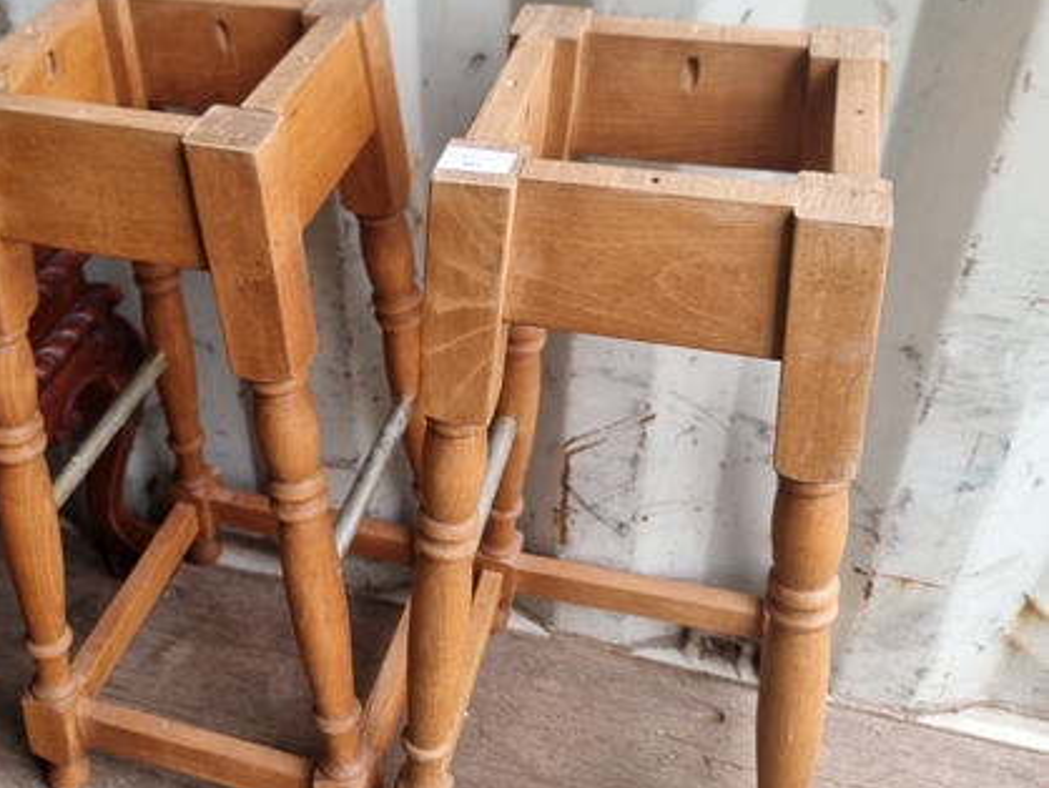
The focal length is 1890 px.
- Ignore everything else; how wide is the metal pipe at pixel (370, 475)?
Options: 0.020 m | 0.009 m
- 0.020 m
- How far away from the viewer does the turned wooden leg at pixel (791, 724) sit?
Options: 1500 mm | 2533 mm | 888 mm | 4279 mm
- 1500 mm
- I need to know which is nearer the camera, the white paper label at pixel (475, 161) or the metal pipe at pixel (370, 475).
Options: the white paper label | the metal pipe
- the white paper label
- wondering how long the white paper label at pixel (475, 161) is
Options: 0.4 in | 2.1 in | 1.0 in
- 2.1 in
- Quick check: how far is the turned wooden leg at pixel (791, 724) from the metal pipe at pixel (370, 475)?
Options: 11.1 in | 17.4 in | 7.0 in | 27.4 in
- 17.4 in
